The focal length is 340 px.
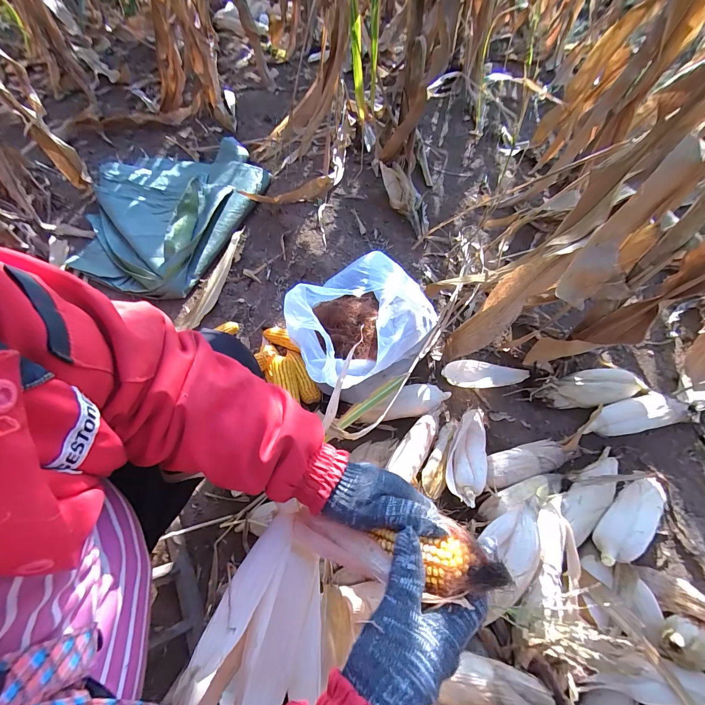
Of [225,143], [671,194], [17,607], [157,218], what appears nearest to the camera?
[17,607]

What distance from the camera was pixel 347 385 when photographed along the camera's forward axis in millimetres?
600

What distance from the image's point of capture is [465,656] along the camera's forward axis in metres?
0.485

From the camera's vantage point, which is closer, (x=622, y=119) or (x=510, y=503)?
(x=510, y=503)

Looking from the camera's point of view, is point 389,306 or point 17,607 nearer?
point 17,607

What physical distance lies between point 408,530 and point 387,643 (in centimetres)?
7.6

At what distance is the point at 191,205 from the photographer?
3.981ft

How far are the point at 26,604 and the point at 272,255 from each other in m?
1.091

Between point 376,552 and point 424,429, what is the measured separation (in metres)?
0.411

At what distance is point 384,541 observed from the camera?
306 millimetres

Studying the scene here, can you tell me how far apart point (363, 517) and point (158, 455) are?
190mm

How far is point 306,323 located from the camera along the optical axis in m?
0.614

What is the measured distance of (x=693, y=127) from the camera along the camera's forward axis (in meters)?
0.421

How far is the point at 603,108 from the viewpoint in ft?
3.727

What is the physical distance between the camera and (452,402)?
2.652 feet

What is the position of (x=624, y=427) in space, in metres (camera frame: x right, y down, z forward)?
(0.607, 0.168, 0.750)

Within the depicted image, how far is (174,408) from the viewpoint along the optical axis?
29.1 cm

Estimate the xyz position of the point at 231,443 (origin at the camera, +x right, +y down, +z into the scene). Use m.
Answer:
(-0.108, 0.081, 0.298)

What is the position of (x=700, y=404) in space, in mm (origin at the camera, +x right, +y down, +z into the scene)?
(879, 130, 848)

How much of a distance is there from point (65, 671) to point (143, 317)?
0.787ft

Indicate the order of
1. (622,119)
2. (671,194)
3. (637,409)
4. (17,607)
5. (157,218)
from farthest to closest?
(157,218), (622,119), (637,409), (671,194), (17,607)

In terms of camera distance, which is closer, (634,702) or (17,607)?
(17,607)

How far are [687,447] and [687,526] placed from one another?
19.8cm
